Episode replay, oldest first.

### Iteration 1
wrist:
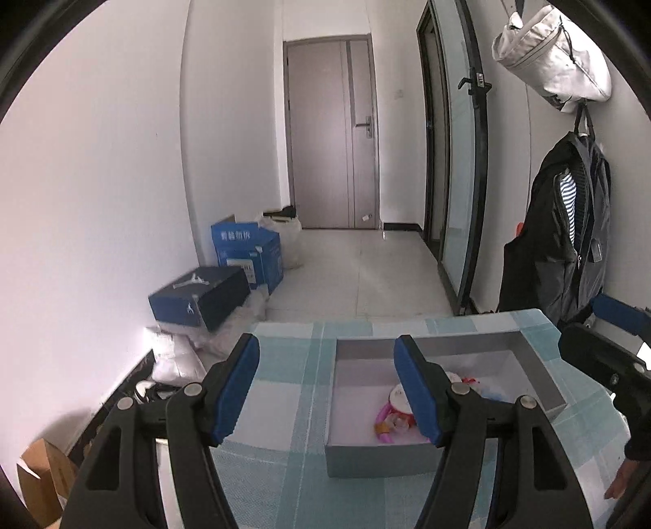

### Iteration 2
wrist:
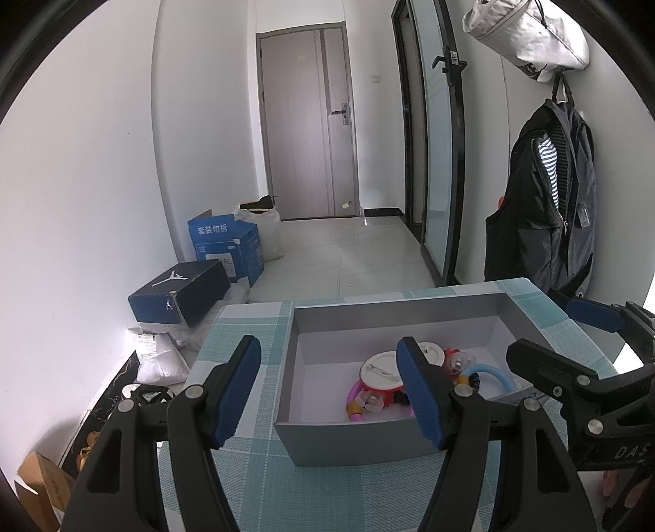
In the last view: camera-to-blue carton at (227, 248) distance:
112 centimetres
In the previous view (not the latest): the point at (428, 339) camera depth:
19 centimetres
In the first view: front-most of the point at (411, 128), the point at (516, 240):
the point at (516, 240)
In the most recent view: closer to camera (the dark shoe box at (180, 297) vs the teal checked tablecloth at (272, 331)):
the teal checked tablecloth
